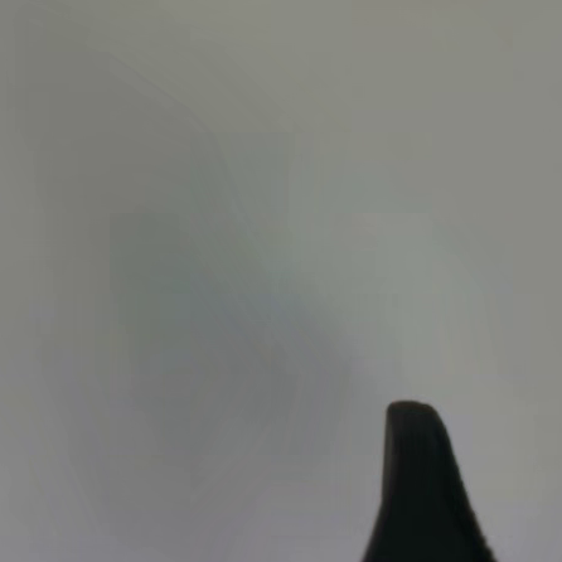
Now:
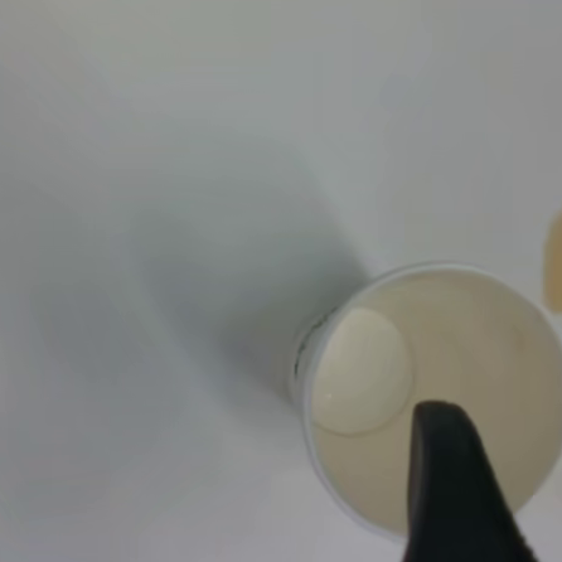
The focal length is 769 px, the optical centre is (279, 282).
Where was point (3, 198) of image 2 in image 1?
out of view
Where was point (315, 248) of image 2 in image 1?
out of view
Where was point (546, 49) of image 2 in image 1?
out of view
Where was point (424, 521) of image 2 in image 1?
on the gripper
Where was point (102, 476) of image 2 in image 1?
[150, 59]
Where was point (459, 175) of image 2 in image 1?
out of view
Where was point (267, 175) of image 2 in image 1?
out of view
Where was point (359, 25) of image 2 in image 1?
out of view
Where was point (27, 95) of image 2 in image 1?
out of view
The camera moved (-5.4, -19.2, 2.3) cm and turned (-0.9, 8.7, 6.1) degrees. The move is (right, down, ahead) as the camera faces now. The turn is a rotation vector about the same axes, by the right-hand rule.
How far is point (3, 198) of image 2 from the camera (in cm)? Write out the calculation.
In image 1: out of view, so can't triangulate
Depth by eye ≈ 33.4 cm
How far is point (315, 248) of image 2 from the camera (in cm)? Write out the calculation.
In image 1: out of view, so can't triangulate
Depth by eye ≈ 36.0 cm
